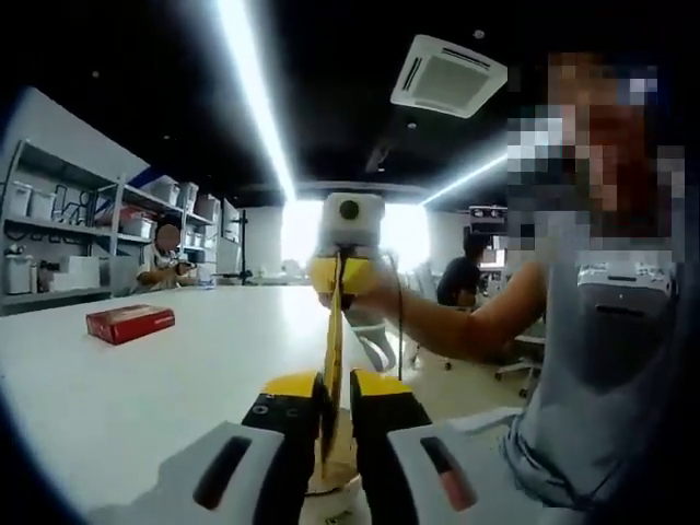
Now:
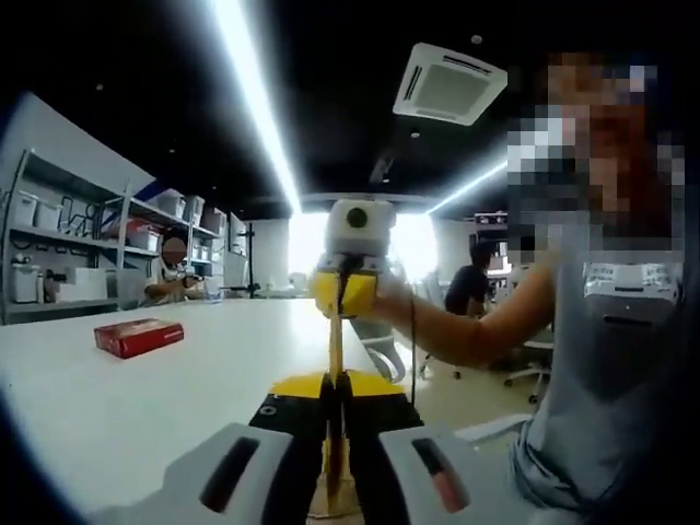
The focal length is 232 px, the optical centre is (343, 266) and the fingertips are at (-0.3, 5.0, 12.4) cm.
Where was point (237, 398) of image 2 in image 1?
[229, 389]
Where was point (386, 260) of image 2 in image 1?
[378, 250]
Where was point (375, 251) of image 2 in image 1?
[367, 241]
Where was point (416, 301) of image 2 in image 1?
[405, 292]
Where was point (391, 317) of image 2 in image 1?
[381, 307]
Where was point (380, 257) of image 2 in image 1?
[371, 247]
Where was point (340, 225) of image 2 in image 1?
[333, 217]
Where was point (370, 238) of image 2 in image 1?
[362, 230]
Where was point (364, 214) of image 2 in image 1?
[357, 207]
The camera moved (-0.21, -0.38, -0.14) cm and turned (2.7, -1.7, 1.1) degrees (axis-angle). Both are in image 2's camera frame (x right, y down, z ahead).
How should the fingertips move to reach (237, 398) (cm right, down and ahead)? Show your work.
Match in image 1: (229, 389)
Lens distortion: too large to triangulate
Depth ~ 27.3 cm
Right of the camera ~ -15.5 cm
Down from the camera ~ 19.4 cm
From the fingertips = (right, down, depth) - fingertips = (-15.5, 19.4, 27.3) - (-0.3, 5.0, 12.4) = (-15.2, 14.4, 14.9) cm
Between the fingers? no
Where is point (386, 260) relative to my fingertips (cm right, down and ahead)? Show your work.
Match in image 1: (378, 250)
Lens distortion: small
With the camera's turn undone = (378, 250) rotated by (-2.7, 1.7, -1.1) degrees = (385, 260)
Disparity in x = 385 - 386 = -1 px, too small to triangulate
Depth ~ 25.1 cm
Right of the camera = (x - centre x) * depth / focal length = (386 - 343) * 25.1 / 232 = 4.7 cm
Down from the camera = (y - centre y) * depth / focal length = (260 - 266) * 25.1 / 232 = -0.6 cm
From the fingertips = (right, down, depth) - fingertips = (4.7, -0.6, 25.1) - (-0.3, 5.0, 12.4) = (5.0, -5.6, 12.7) cm
Between the fingers? no
